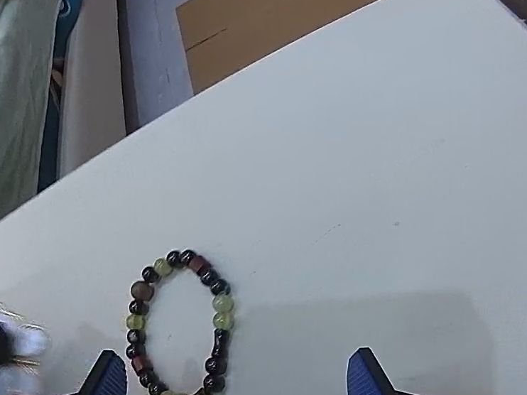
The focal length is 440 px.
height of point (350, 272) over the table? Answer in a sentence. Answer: Point (350, 272) is 0.0 cm above the table.
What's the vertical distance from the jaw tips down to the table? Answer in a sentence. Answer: The tool tip's height over the table is 4.0 cm.
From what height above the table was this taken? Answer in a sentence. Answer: The lens's height over the table is 15.8 cm.
